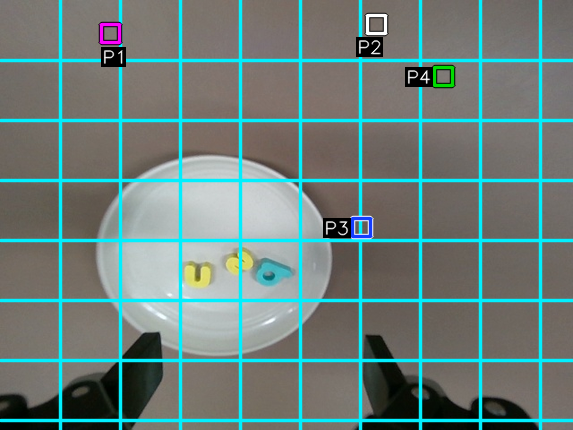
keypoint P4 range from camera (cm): 27.7
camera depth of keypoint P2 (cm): 25.9
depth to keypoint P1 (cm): 24.7
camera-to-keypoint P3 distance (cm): 32.4
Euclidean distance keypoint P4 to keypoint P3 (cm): 14.4
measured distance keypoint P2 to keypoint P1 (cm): 19.5
